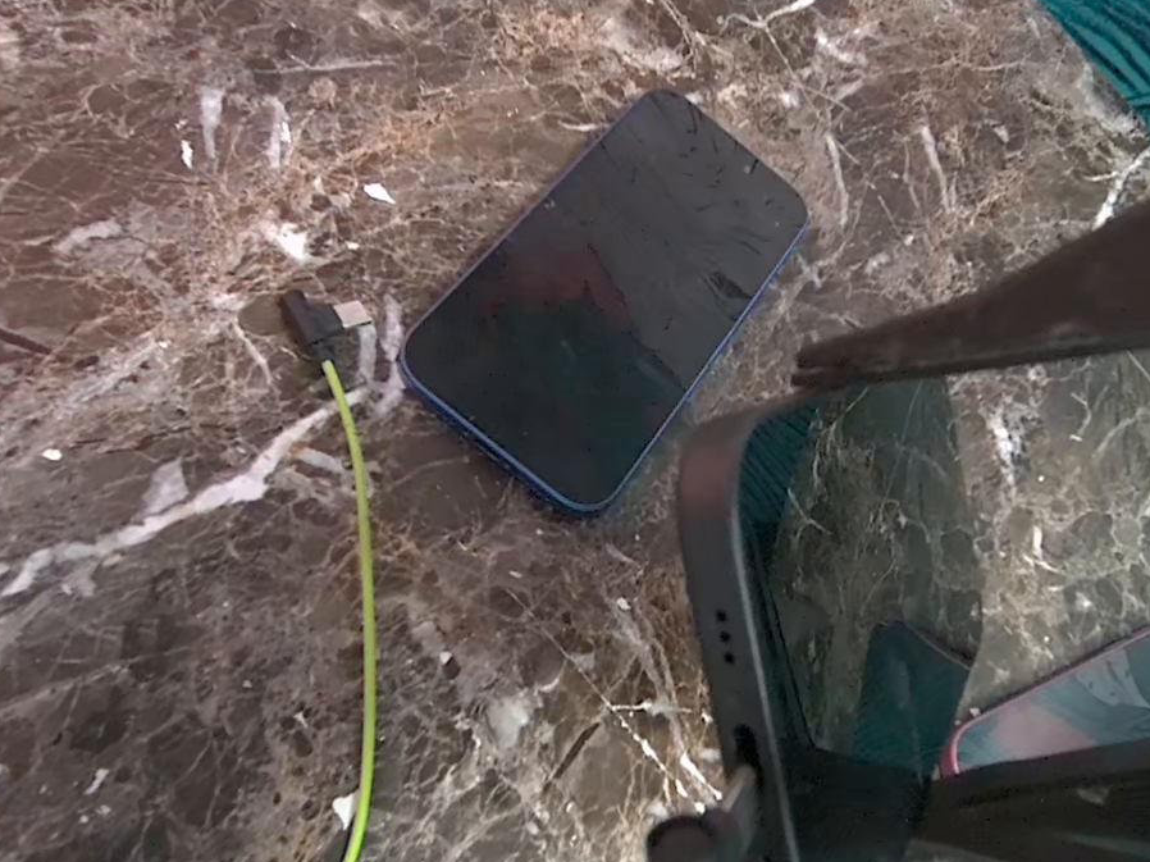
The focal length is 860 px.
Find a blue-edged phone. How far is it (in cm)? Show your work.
Location: (574, 334)
Edges: (519, 220), (705, 370)
Size in pixels = √((705 − 519)² + (370 − 220)²) = 239 px
Actual size ≈ 7.0 cm
Distance from the camera = focal length × actual size ÷ size in pixels = 860 × 7.0 ÷ 239 = 25.2 cm
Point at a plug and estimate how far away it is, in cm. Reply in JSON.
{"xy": [327, 323], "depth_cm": 23.0}
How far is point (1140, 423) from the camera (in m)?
0.354
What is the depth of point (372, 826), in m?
0.198
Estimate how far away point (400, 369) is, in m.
0.239
